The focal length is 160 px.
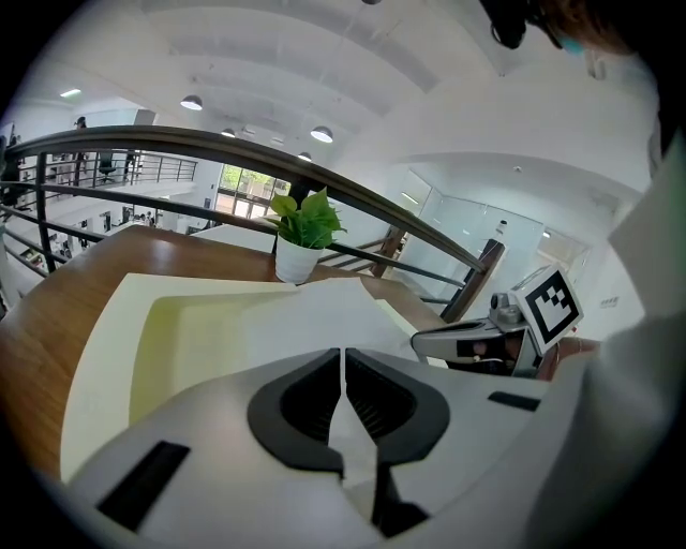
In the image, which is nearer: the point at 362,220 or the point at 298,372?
the point at 298,372

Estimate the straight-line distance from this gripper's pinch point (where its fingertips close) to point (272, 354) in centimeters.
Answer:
13.3

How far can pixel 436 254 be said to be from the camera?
3.412 metres

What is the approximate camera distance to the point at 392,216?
0.593 meters

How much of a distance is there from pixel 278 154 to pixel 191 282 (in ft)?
1.337

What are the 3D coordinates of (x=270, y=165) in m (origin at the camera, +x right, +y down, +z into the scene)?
(-0.201, -0.300, 0.385)

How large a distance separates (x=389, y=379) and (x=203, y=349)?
8.19 inches

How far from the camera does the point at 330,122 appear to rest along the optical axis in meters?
3.634

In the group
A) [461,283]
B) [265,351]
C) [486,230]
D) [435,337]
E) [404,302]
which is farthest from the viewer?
[486,230]

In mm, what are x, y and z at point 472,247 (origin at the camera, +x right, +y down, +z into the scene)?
(2727, -527, 2847)

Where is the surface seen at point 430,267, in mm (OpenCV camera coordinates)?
(2070, -110, 3527)

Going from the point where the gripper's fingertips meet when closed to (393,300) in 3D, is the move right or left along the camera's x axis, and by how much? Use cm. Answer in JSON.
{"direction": "right", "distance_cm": 15.4}

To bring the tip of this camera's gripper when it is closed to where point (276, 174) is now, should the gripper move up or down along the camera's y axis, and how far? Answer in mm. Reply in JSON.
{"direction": "up", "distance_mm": 337}

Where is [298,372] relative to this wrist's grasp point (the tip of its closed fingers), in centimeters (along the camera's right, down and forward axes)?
(-2.9, -0.4, -4.0)

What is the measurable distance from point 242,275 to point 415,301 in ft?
1.803

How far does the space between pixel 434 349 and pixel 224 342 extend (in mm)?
253

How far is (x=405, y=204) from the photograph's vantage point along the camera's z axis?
11.649 feet

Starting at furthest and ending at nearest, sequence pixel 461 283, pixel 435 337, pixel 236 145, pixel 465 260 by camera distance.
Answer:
1. pixel 461 283
2. pixel 465 260
3. pixel 236 145
4. pixel 435 337

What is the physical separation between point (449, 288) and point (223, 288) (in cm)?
385.6

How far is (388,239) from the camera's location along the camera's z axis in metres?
2.461

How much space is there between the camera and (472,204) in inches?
114.57

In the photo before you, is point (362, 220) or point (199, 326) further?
point (362, 220)

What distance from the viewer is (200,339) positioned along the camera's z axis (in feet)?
0.506

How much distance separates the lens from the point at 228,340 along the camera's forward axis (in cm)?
17.3

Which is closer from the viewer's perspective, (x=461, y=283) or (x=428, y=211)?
(x=461, y=283)

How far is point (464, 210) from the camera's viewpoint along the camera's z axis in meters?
3.060

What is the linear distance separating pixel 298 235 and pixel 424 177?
13.650ft
